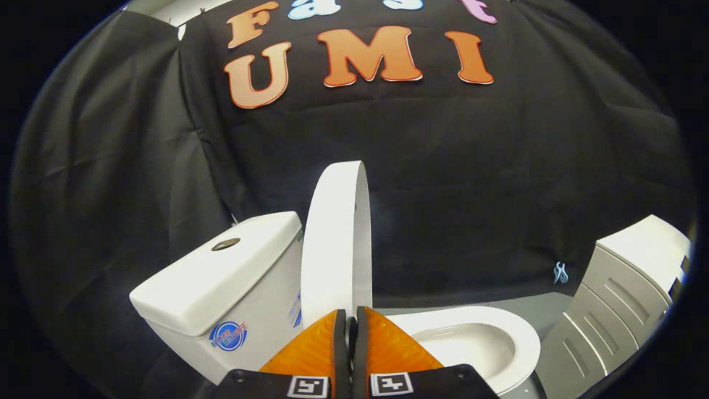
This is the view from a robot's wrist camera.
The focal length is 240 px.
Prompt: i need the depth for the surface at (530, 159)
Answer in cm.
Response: 81.3 centimetres

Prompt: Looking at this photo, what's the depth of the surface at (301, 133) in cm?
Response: 85.3 centimetres

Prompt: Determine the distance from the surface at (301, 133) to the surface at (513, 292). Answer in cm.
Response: 132.8 centimetres

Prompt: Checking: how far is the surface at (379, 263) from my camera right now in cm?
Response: 95.8 centimetres

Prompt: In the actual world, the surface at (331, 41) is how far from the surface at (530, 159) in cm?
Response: 100.0 centimetres

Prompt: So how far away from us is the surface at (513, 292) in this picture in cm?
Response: 94.8 centimetres

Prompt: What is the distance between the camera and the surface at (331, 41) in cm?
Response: 75.2 centimetres

